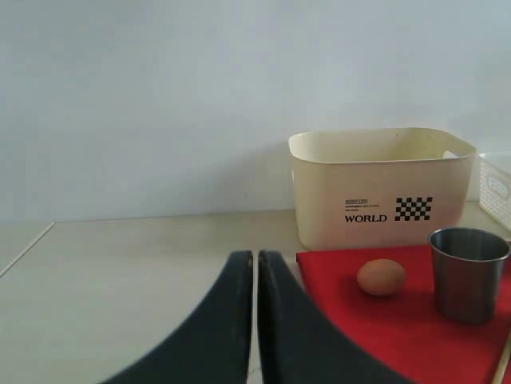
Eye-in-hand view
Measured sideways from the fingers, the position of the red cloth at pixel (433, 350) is 168 millimetres right.
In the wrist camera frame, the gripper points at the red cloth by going down.
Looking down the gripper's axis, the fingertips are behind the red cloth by 191 millimetres.
